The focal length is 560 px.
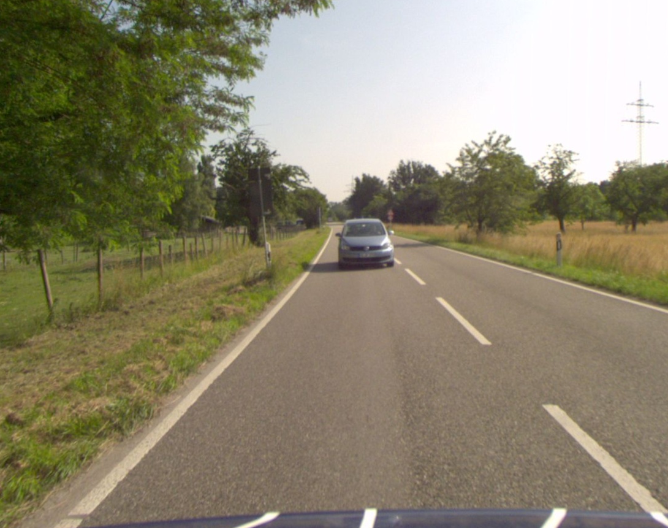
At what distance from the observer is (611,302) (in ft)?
31.4

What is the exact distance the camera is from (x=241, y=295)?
475 inches

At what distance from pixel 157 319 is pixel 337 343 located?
16.0ft

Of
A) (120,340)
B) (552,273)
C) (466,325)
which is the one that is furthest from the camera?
(552,273)

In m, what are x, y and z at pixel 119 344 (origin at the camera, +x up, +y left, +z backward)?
(-1.19, 3.19, -8.77)

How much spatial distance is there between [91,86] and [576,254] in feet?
49.4

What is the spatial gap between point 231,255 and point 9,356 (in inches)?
695

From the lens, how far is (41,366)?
8.01 metres

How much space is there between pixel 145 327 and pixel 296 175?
25203mm

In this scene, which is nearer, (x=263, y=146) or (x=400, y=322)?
(x=400, y=322)

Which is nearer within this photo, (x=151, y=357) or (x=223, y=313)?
(x=151, y=357)

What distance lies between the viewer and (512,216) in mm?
30713

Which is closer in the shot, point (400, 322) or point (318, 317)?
point (400, 322)

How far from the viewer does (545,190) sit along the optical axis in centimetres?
4474

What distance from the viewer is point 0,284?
27.9m

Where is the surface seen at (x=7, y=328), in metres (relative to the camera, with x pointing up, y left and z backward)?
(-1.50, 7.79, -14.15)

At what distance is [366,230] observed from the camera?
66.9 ft

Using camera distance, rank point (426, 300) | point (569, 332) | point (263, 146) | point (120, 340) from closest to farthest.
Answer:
point (569, 332)
point (120, 340)
point (426, 300)
point (263, 146)

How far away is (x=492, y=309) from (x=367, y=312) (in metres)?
2.16

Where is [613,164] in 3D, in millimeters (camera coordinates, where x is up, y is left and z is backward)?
(9400, -26503, -50491)

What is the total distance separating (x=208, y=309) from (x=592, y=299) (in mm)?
7331

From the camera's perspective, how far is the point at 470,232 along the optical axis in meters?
30.6

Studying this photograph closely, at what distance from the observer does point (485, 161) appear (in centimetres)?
3316
